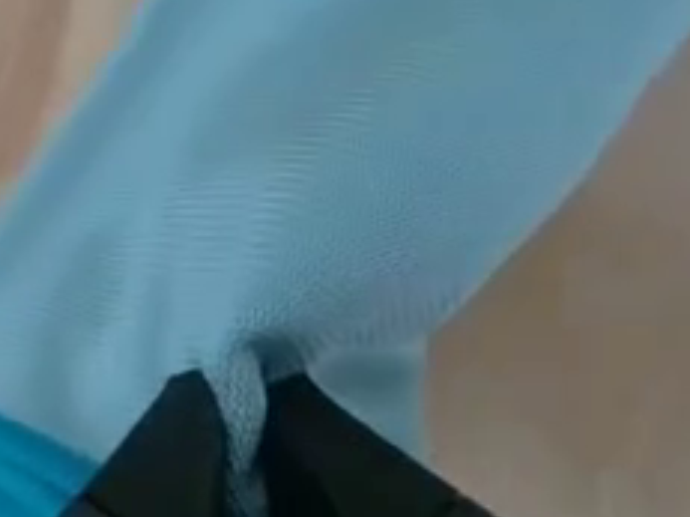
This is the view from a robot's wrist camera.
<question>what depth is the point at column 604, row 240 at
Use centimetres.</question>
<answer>17.9</answer>
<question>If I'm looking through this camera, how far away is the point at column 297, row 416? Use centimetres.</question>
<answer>9.3</answer>
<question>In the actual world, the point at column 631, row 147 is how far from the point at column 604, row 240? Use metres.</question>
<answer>0.016</answer>
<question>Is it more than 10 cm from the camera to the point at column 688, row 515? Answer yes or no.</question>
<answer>yes</answer>
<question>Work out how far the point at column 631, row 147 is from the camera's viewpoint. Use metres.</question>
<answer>0.178</answer>
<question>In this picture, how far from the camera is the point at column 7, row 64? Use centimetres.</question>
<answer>20.6</answer>
